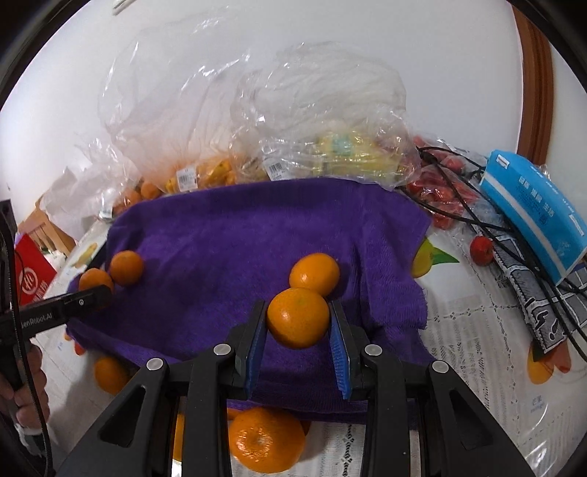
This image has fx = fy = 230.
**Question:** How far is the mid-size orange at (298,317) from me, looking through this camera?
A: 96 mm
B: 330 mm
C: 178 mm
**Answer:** A

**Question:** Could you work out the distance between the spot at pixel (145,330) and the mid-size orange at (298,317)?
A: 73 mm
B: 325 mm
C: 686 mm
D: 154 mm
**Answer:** D

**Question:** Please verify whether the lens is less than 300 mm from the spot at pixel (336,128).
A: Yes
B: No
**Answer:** A

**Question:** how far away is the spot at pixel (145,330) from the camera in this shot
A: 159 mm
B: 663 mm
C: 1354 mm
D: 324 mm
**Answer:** A

